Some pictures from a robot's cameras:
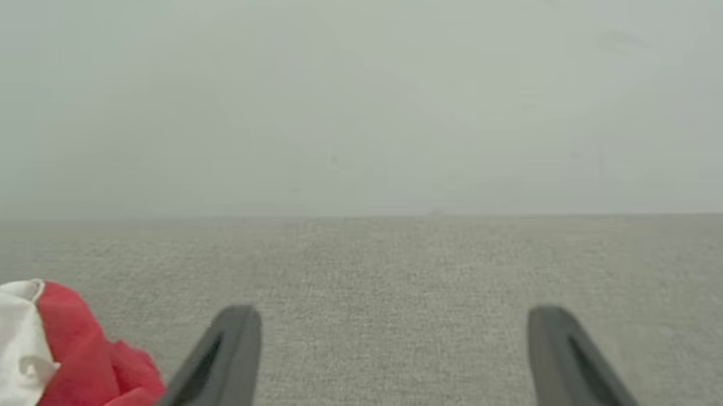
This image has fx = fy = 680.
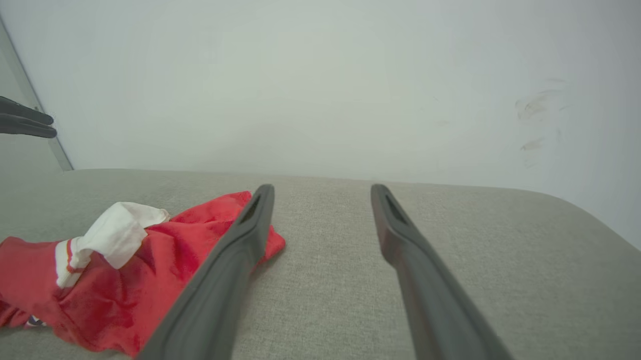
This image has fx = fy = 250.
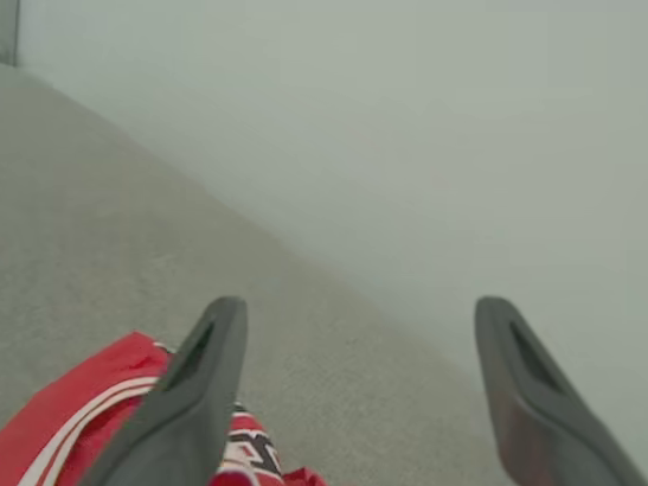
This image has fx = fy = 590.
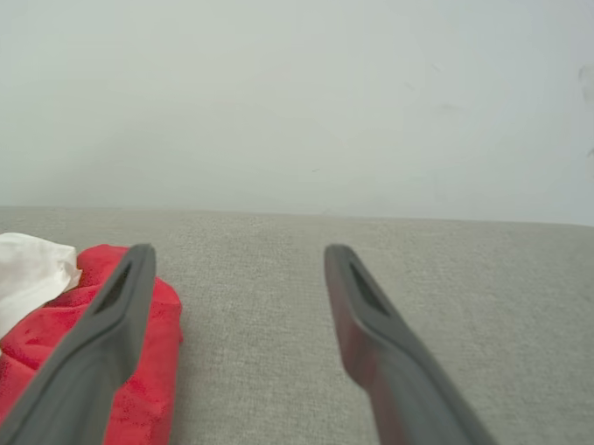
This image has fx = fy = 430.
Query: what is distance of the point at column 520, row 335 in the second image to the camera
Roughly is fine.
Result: Roughly 19 cm from the viewpoint.
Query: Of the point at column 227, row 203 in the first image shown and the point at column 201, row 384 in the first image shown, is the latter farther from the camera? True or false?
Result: false
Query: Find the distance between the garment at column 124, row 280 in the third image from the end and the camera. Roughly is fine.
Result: I'd say 21 cm.
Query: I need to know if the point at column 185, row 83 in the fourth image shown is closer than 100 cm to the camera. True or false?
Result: true
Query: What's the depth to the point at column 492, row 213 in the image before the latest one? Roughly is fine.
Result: Around 62 cm.
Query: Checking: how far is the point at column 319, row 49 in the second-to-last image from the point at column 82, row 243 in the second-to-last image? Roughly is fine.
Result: It comes to 41 cm.
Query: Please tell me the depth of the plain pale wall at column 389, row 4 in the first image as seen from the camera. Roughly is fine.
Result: Estimated at 56 cm.
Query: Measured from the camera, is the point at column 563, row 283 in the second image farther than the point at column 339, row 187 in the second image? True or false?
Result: false
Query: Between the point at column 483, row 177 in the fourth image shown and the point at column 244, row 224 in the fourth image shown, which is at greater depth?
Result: The point at column 483, row 177 in the fourth image shown.
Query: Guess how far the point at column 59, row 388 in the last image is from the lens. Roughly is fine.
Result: The point at column 59, row 388 in the last image sits about 7 cm away.
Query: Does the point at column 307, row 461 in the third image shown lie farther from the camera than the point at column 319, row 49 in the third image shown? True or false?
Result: false
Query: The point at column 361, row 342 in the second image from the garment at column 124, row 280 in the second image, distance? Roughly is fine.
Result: roughly 21 cm
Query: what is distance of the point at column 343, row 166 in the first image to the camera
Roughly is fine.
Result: I'd say 62 cm.
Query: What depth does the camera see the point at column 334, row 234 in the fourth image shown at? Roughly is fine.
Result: Depth: 40 cm.
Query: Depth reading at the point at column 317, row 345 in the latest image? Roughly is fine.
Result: It's roughly 26 cm from the lens.
